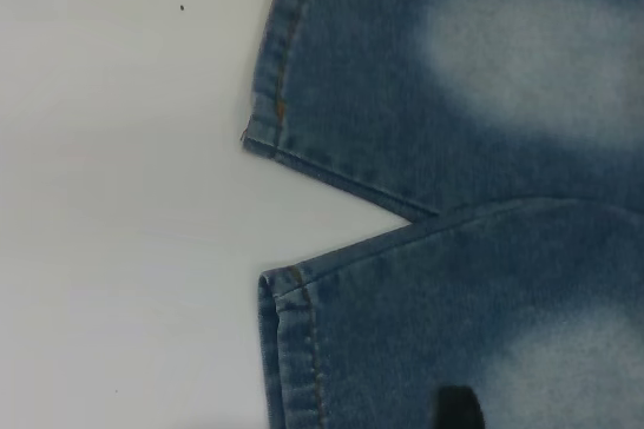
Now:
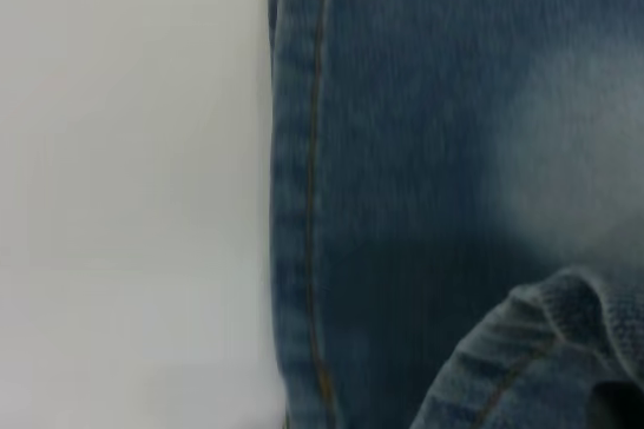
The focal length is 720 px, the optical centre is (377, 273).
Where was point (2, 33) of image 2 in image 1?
out of view
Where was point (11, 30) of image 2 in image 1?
out of view
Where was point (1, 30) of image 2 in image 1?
out of view
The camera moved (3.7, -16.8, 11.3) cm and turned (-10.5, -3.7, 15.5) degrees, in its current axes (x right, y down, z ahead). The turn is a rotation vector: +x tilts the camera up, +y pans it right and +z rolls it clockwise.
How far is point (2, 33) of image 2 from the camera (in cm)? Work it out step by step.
In image 1: out of view, so can't triangulate
Depth by eye ≈ 31.0 cm
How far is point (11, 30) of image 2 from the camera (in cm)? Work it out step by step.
In image 1: out of view, so can't triangulate
Depth by eye ≈ 30.8 cm
